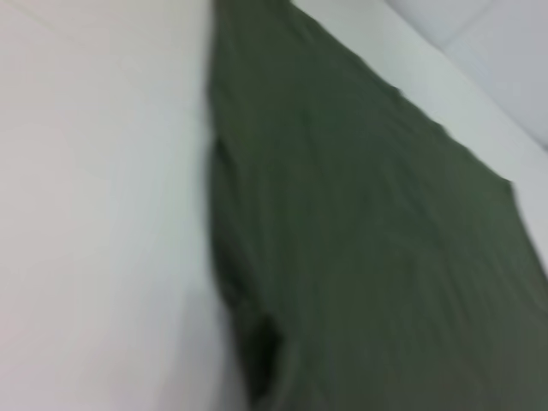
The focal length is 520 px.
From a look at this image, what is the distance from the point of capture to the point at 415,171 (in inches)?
21.25

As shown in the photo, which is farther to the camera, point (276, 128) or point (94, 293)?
point (276, 128)

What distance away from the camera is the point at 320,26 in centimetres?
57.5

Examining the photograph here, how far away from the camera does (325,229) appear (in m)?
0.364

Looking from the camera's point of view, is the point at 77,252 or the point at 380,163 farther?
the point at 380,163

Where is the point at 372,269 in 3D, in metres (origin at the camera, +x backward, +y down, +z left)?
(-0.378, 0.044, -0.075)

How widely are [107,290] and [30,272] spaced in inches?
1.26

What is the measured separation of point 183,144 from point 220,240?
0.219ft

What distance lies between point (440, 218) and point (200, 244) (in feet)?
1.037

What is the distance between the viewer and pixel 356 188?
43.1 centimetres

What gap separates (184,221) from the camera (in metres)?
0.279

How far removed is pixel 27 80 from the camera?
25.9cm

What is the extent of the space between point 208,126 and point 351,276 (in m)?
0.139

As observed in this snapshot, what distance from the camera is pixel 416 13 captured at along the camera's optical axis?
0.894m

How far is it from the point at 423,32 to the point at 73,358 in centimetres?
87.8

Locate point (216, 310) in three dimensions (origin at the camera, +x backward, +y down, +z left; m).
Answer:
(-0.259, 0.050, 0.026)

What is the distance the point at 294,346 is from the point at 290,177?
0.134m

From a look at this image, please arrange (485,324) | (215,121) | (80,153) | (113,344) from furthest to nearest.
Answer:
(485,324), (215,121), (80,153), (113,344)

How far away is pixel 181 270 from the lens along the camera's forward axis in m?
0.258

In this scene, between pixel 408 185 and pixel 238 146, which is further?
pixel 408 185

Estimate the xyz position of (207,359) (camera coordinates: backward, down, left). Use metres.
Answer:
(-0.239, 0.069, 0.028)

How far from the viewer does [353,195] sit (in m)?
0.421

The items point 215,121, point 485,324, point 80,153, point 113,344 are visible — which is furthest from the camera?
point 485,324
